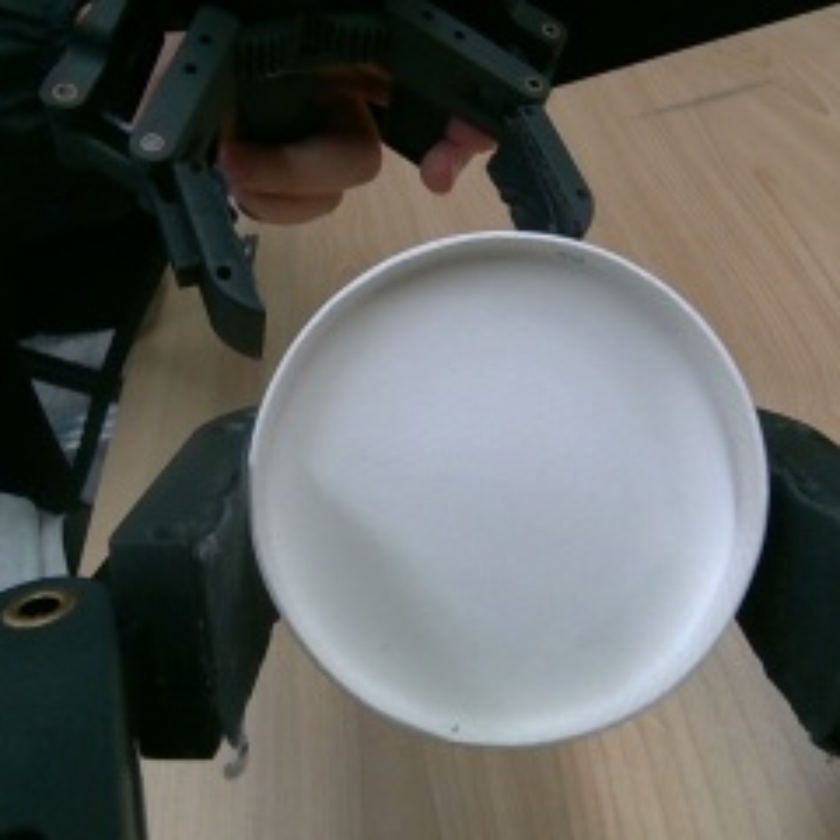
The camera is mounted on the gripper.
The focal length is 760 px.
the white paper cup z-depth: 0.083 m
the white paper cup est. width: 0.054 m
